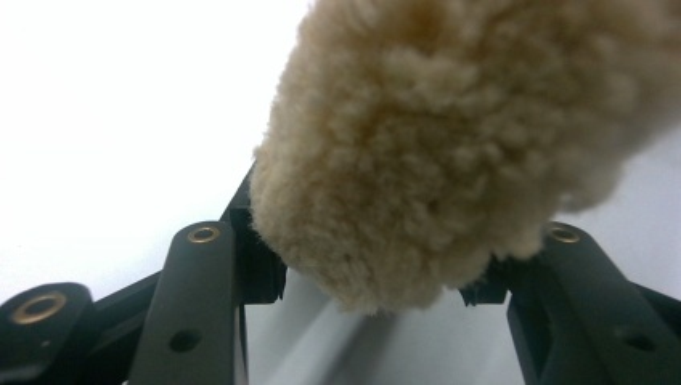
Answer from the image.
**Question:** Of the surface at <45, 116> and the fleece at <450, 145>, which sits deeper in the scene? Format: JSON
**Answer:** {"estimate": "surface at <45, 116>"}

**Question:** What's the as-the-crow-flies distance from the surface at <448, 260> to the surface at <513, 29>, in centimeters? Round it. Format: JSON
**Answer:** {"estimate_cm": 4}

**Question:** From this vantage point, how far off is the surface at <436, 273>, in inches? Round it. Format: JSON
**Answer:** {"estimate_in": 3}

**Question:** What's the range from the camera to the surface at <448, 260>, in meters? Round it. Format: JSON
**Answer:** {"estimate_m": 0.07}

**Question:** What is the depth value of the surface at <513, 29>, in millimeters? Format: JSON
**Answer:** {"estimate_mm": 52}

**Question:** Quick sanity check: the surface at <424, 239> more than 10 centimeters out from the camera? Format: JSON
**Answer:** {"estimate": false}

